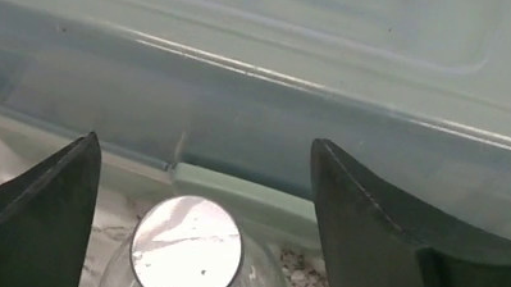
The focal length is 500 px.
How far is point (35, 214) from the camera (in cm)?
9.8
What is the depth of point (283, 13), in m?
0.228
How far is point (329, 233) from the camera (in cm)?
11.8
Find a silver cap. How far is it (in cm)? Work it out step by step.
Location: (187, 241)
Endpoints: (131, 254), (242, 254)
Apparent size = 242 - 131 = 111 px
True size ≈ 3.2 cm
Distance from the camera = focal length × true size / apparent size = 500 × 3.2 / 111 = 14.4 cm
